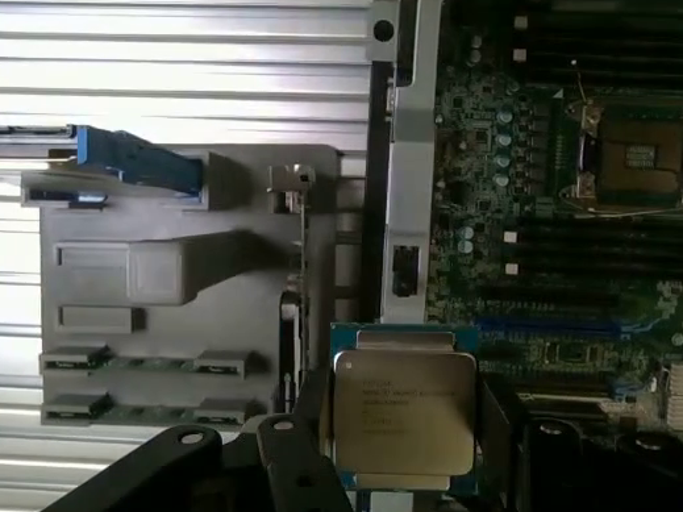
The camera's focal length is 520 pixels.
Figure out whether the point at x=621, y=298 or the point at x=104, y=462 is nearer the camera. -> The nearer one is the point at x=621, y=298.
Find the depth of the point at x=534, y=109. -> Somewhere near 13.1 in.
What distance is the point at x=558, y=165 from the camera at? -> 13.4 in or so.
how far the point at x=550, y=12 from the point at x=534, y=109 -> Approximately 2.6 in.
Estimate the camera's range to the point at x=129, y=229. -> 14.8 in.
